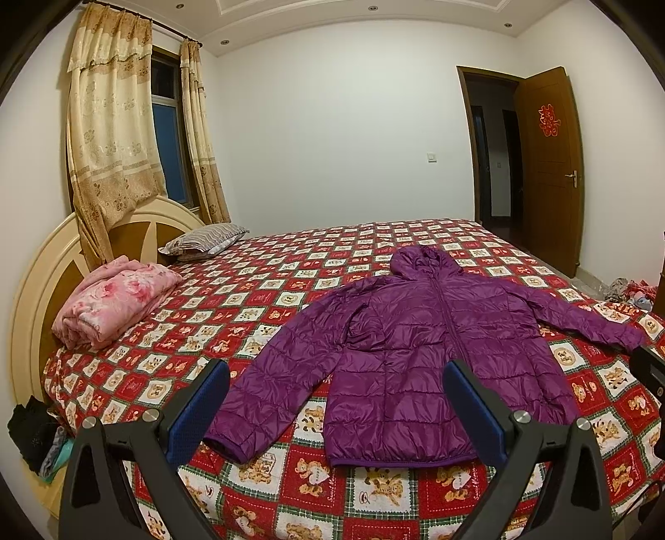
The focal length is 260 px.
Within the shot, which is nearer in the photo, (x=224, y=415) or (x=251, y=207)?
(x=224, y=415)

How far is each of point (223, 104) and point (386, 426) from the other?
2934mm

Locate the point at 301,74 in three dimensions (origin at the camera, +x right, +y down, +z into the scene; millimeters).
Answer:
(-303, -1935, 1974)

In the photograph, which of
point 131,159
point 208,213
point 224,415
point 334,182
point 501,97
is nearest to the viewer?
point 224,415

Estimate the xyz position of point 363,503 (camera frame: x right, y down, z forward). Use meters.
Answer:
(0.038, 0.284, 0.214)

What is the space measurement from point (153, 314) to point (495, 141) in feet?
15.853

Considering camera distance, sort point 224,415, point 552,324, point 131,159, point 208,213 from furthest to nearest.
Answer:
point 208,213 > point 131,159 > point 552,324 > point 224,415

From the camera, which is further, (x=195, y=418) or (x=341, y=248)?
(x=341, y=248)

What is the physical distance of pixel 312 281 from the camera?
870 millimetres

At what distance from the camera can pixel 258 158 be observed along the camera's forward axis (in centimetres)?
231.7

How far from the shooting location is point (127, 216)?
3.573 ft

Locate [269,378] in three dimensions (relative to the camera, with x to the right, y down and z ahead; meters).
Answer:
(-0.115, 0.196, 0.427)

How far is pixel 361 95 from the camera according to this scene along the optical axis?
79.93 inches

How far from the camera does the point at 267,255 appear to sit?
49.98 inches

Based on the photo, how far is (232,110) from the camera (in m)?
2.131

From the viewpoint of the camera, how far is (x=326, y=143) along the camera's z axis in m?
2.229

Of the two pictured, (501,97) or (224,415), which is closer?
(224,415)

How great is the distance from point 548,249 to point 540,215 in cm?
38.3

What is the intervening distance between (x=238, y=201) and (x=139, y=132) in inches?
56.20

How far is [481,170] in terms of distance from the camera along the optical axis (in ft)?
11.357

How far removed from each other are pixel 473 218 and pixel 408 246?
192.5cm

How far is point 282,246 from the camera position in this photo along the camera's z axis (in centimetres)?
140.1

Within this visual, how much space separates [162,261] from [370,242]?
4.243 ft
